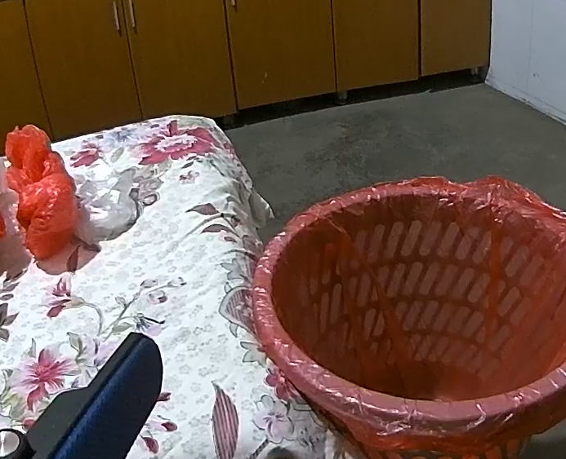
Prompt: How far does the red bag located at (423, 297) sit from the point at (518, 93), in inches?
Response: 70.4 in.

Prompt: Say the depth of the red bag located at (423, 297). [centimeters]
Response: 52.5 cm.

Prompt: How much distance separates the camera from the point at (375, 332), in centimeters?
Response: 53.2 cm.

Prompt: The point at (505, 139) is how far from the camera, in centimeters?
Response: 166.9 cm.

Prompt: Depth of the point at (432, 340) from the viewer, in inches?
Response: 21.4 in.

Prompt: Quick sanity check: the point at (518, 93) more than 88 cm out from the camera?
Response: Yes.

